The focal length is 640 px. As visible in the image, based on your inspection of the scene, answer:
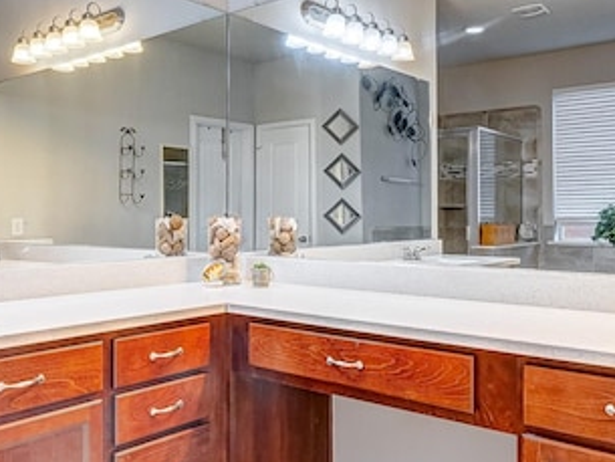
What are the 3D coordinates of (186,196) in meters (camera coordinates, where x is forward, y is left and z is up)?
(2.64, 0.51, 0.15)

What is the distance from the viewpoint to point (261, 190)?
108 inches

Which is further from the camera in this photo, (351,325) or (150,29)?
(150,29)

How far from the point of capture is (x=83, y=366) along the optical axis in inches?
62.0

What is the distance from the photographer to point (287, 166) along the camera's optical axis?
2.69 metres

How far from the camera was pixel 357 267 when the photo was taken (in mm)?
2307

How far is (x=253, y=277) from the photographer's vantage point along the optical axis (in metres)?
2.46

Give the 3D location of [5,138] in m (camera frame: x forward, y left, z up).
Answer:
(2.08, 1.00, 0.31)

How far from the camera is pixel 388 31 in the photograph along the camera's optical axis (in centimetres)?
231

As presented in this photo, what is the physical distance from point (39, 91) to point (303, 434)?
1.49 meters

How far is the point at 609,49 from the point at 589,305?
2.36 feet

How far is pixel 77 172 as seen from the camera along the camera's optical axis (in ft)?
7.73

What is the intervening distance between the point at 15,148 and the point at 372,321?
4.44 feet

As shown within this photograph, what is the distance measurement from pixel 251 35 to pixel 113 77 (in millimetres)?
627

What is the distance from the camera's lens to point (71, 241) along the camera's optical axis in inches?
90.0

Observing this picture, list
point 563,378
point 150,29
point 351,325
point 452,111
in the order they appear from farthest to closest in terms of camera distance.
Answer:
point 150,29 → point 452,111 → point 351,325 → point 563,378

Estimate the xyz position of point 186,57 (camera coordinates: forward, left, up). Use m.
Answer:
(2.65, 0.51, 0.73)

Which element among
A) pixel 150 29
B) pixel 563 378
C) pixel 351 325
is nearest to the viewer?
pixel 563 378

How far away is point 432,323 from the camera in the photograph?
5.21 ft

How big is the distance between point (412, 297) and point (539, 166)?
57cm

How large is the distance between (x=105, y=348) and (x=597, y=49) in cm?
157

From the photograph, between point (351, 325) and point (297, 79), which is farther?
point (297, 79)

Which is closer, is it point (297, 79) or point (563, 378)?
point (563, 378)
